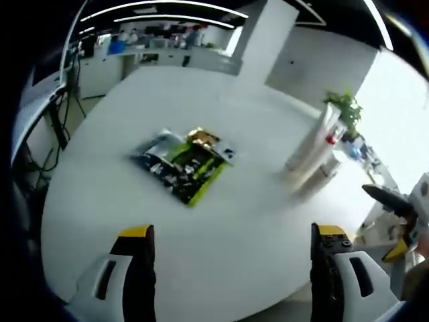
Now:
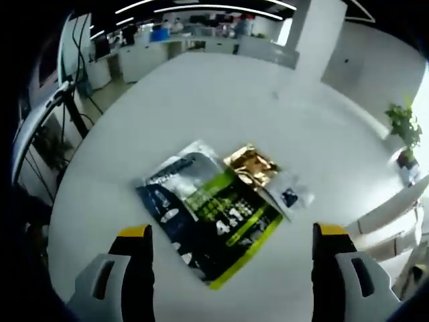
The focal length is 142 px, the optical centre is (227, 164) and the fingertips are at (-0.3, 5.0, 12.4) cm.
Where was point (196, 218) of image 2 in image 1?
[172, 165]
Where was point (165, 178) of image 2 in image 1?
[148, 149]
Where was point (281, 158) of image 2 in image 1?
[222, 133]
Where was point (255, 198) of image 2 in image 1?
[207, 153]
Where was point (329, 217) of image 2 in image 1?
[262, 165]
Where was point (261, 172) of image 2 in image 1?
[209, 141]
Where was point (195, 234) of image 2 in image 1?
[173, 174]
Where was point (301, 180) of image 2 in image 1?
[237, 145]
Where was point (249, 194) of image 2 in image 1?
[203, 152]
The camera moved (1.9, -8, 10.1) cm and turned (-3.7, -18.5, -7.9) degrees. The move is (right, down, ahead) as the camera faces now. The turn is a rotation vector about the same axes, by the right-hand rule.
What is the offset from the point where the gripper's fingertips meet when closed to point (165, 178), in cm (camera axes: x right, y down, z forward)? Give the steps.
Match in image 1: (148, 149)
Lens distortion: too large to triangulate
Depth by eye ~ 16.7 cm
Right of the camera ~ -7.9 cm
Down from the camera ~ 1.7 cm
Offset = (right, down, depth) - fingertips = (-7.9, 1.7, 16.7) - (-0.3, 5.0, 12.4) = (-7.6, -3.3, 4.3) cm
Would the fingertips close on that exact spot? no
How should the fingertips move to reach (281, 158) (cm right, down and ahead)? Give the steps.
Match in image 1: (222, 133)
Lens distortion: small
With the camera's turn undone = (222, 133) rotated by (3.7, 18.5, 7.9) degrees = (275, 124)
Parallax in y = 124 - 158 = -34 px
Pixels from centre = 124 - 164 = -40 px
Depth = (focal length * move down - pixels from centre * move ahead) / parallax = (142 * (-8) - (-40) * 10.1) / (-34) = (-1136 - (-404)) / (-34) = -732 / (-34) = 21.5 cm
Right of the camera ~ 8.6 cm
Down from the camera ~ -1.0 cm
Offset = (right, down, depth) - fingertips = (8.6, -1.0, 21.5) - (-0.3, 5.0, 12.4) = (8.9, -6.0, 9.1) cm
Would the fingertips close on that exact spot? no
